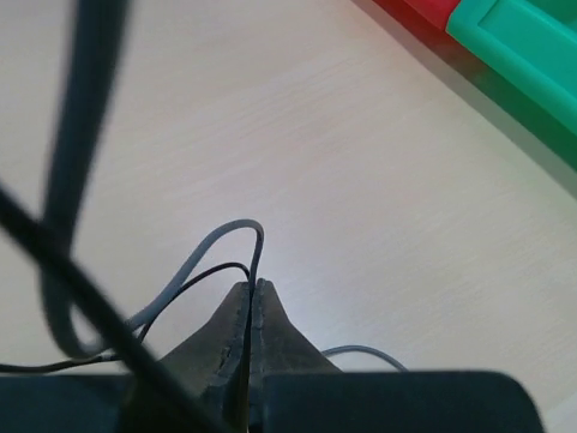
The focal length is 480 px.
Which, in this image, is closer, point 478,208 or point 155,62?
point 478,208

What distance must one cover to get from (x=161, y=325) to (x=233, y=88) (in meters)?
0.134

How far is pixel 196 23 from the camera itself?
0.949 ft

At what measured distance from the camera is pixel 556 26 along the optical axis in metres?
0.199

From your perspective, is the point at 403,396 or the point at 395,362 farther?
the point at 395,362

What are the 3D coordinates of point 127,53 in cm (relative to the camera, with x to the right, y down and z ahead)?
(-9.5, -9.6, 27.8)

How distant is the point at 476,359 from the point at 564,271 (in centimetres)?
5.3

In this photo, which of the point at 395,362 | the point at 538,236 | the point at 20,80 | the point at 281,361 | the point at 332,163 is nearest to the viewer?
the point at 281,361

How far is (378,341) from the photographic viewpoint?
177 millimetres

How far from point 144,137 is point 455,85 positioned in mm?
161

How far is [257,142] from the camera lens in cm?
23.4

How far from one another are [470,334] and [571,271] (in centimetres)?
5.0

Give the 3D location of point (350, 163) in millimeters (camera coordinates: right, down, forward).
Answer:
(29, -25, 224)

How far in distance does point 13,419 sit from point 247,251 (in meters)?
0.170

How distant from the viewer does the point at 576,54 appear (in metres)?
0.193

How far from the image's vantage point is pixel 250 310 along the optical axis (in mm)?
115

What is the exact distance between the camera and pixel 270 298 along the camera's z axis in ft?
0.414

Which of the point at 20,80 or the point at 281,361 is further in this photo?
the point at 20,80

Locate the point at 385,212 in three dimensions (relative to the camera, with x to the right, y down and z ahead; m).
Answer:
(0.042, -0.001, 0.208)

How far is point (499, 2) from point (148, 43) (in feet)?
0.623

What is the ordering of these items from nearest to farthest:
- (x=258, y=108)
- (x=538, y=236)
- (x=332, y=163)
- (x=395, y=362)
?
(x=395, y=362) < (x=538, y=236) < (x=332, y=163) < (x=258, y=108)

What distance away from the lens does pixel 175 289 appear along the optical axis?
191 mm

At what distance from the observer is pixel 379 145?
229 millimetres
